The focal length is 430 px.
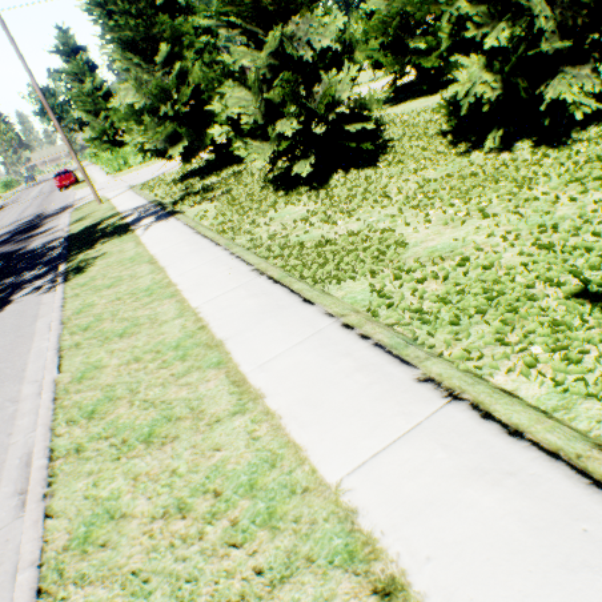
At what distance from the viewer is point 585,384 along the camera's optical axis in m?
3.01

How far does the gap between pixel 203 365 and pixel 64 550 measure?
2031mm

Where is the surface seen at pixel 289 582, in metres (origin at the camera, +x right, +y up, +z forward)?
(-0.06, -1.58, 2.45)

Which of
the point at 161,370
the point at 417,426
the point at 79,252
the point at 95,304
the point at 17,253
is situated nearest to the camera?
the point at 417,426

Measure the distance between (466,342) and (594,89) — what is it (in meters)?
6.01

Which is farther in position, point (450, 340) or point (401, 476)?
point (450, 340)

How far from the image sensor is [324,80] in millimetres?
9139

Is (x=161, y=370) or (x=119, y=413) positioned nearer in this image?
(x=119, y=413)

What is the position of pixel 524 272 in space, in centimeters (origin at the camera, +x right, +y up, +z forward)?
(244, 31, 454)

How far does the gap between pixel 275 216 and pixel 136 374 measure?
5529mm

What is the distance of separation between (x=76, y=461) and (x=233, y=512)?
6.29 feet

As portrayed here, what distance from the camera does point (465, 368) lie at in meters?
3.53

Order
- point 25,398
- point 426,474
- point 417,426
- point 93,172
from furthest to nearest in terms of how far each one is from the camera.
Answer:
1. point 93,172
2. point 25,398
3. point 417,426
4. point 426,474

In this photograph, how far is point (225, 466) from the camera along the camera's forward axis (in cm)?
338

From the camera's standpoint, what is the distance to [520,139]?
8.98 m

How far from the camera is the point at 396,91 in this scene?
26.6 metres

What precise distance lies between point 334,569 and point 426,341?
7.30ft

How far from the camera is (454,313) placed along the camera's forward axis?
4.18 meters

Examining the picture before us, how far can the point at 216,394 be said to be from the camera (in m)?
4.24

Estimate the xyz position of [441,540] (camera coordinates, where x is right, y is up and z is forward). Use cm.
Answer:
(79, -132, 237)

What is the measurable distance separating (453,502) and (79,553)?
2602 mm

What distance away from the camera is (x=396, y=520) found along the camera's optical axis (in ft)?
8.39

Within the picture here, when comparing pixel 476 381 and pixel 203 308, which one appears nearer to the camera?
pixel 476 381
